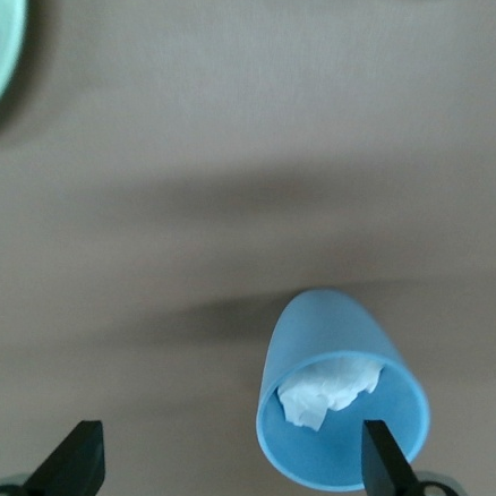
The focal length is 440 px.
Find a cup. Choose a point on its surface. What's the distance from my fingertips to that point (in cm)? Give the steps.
Where the fingertips would meet: pixel (234, 430), depth ≈ 16.4 cm
Cup: pixel (322, 326), depth ≈ 23.0 cm
Forward = object depth - fingertip depth = 23.0 - 16.4 = 6.6 cm
Right of the fingertips ≈ 4.2 cm
Down from the fingertips ≈ -3.0 cm
Total distance = sqrt(forward^2 + right^2 + down^2) = sqrt(6.6^2 + 4.2^2 + (-3.0)^2) = 8.4 cm
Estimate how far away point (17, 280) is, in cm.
29.1
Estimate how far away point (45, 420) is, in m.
0.328
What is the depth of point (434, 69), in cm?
24.6
